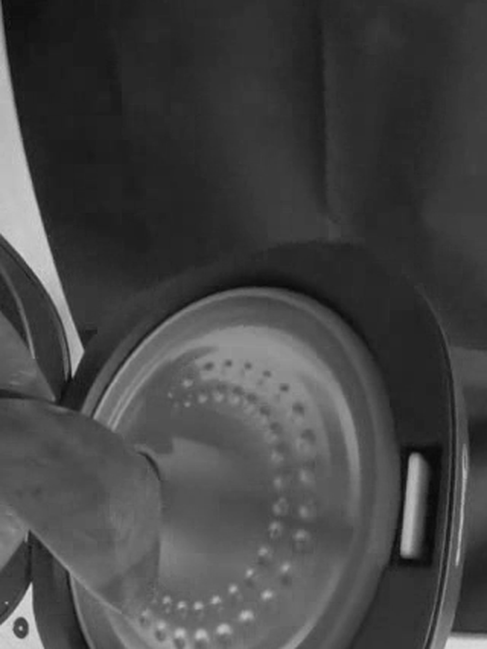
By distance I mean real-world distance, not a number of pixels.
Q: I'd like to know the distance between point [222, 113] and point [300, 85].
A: 17.5 cm
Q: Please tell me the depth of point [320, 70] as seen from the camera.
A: 78.5 cm
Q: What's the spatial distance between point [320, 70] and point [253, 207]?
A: 31.9 cm
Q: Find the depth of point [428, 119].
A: 75.9 cm
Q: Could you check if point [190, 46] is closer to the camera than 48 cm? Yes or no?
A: No
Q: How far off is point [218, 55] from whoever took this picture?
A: 82.2 cm
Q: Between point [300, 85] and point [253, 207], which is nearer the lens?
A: Point [300, 85]
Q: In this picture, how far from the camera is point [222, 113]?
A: 88.5 cm
